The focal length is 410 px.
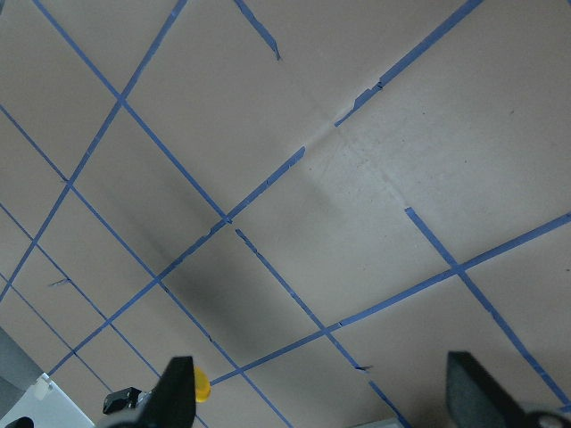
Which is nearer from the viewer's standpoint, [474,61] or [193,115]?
[474,61]

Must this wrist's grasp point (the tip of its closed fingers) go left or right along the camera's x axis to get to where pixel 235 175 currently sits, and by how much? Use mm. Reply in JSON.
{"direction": "left", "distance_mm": 86}

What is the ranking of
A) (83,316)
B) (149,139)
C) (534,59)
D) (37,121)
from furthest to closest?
(83,316) > (37,121) > (149,139) > (534,59)

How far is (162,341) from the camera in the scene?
2.864ft

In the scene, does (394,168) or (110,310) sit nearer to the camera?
(394,168)

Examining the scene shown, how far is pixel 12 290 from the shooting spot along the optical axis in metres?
1.06

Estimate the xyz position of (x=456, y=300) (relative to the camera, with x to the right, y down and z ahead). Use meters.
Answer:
(0.221, 0.112, 0.542)

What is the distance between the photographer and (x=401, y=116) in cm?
46.7

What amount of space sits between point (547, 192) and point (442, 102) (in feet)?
0.48

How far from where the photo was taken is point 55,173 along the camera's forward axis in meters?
0.77

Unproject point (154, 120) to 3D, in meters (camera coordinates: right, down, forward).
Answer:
(-0.197, -0.139, 0.617)

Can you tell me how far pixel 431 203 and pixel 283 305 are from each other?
301 mm

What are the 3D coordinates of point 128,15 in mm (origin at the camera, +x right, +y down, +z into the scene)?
(-214, -267, 556)

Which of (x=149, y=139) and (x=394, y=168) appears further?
(x=149, y=139)

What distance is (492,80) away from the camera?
1.362 feet

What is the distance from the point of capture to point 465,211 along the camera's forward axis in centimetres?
48.5

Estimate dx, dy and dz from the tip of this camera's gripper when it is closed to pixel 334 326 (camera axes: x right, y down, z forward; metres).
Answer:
(0.062, 0.120, 0.493)

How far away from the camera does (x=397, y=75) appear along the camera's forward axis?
0.45m

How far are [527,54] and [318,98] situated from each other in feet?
0.71

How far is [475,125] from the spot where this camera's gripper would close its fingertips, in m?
0.37

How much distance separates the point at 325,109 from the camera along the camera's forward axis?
500 mm

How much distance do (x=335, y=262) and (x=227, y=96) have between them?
27.4cm

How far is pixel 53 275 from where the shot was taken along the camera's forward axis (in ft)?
3.08

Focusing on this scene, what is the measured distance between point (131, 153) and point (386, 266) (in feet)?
1.42

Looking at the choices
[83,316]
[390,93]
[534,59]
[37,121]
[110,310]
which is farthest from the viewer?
[83,316]

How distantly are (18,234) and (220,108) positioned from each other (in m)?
0.66

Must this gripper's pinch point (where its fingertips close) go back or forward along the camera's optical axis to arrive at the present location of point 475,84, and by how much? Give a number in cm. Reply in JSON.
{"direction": "forward", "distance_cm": 26.2}
